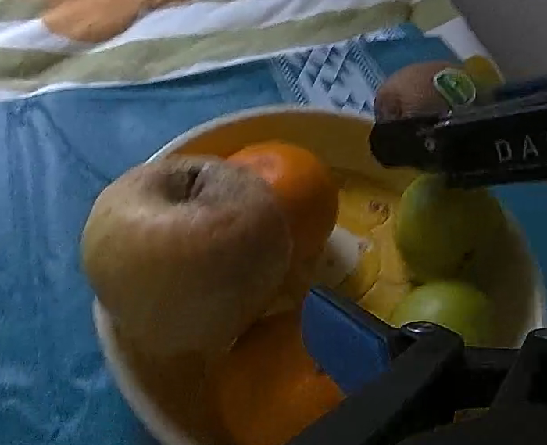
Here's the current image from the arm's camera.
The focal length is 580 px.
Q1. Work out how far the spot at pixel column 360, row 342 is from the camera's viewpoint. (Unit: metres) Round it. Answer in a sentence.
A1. The distance from the camera to the spot at pixel column 360, row 342 is 0.12 m.

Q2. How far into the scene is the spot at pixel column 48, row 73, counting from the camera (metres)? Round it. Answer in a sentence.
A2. From the viewpoint of this photo, the spot at pixel column 48, row 73 is 0.64 m away.

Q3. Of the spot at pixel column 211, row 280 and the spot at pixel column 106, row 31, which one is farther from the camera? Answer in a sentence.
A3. Of the two, the spot at pixel column 106, row 31 and the spot at pixel column 211, row 280, the farther is the spot at pixel column 106, row 31.

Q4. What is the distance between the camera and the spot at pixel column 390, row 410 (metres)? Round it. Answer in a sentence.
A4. The spot at pixel column 390, row 410 has a depth from the camera of 0.08 m.

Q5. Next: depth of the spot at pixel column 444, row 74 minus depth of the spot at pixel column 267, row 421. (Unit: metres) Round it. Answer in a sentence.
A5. The spot at pixel column 444, row 74 is farther from the camera than the spot at pixel column 267, row 421 by 0.04 m.

